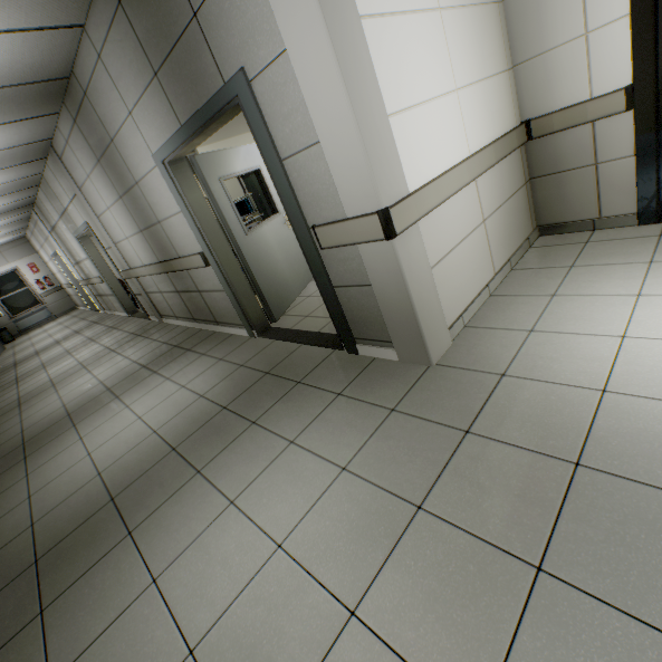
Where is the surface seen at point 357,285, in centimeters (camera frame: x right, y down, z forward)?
(20, -34, 262)

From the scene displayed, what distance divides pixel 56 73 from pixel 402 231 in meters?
4.12

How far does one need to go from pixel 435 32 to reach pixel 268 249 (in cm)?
284

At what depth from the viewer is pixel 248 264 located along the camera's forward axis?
4.13 meters

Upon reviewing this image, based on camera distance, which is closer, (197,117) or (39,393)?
(197,117)

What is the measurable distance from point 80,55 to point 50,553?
4326 mm

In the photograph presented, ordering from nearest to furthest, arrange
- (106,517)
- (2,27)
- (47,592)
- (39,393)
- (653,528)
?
(653,528)
(47,592)
(106,517)
(2,27)
(39,393)

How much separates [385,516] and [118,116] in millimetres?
4352

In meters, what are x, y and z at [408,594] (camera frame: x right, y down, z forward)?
(0.29, 1.00, 1.39)

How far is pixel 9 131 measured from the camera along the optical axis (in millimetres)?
4453

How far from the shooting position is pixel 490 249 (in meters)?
3.09

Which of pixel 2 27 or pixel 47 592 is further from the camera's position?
pixel 2 27

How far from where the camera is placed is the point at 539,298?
2771mm

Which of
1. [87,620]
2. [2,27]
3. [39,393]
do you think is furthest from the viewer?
[39,393]

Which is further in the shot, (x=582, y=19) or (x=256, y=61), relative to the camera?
(x=582, y=19)

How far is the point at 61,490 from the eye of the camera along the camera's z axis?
9.79 feet

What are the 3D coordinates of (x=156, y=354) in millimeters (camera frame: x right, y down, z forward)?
(-2565, 337, 5274)

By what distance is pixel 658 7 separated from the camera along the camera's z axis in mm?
2504

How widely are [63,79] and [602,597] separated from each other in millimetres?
5822

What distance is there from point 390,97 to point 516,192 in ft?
6.27

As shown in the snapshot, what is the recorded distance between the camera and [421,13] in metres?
2.23

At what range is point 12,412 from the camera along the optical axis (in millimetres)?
5473

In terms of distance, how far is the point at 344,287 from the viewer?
2.73 metres
